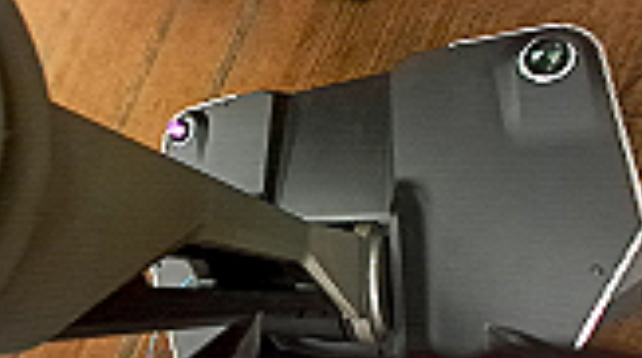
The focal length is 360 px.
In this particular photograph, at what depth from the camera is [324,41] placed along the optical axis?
856mm

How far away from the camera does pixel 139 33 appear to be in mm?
1117

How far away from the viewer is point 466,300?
0.361 meters

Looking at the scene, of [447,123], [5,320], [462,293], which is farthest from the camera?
[447,123]

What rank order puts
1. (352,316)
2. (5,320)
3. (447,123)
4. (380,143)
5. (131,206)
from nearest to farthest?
(5,320) < (131,206) < (352,316) < (447,123) < (380,143)

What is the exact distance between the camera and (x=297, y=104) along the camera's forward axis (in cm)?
59.4

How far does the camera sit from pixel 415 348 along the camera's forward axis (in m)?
0.362

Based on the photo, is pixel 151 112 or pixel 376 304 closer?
pixel 376 304

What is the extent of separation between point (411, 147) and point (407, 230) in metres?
0.104

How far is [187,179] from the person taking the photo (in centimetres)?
16.5

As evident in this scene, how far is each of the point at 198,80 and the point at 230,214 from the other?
3.066ft

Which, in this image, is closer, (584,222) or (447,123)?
(584,222)

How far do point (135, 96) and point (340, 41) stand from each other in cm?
66.2

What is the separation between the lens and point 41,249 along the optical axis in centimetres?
10.8

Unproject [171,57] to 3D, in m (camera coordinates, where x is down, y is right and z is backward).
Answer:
(-0.365, -0.446, -1.060)

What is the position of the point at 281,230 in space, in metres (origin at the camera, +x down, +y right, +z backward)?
(0.036, -0.027, -0.246)

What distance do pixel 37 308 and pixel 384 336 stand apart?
0.991 feet

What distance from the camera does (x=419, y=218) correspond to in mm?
402

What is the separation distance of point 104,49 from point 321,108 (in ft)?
3.238

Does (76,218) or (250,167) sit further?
(250,167)

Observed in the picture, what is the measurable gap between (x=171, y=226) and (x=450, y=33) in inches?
28.68

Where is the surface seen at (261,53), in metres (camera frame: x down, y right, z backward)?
(-0.333, -0.155, -0.938)

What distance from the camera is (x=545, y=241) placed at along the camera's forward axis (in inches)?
14.06
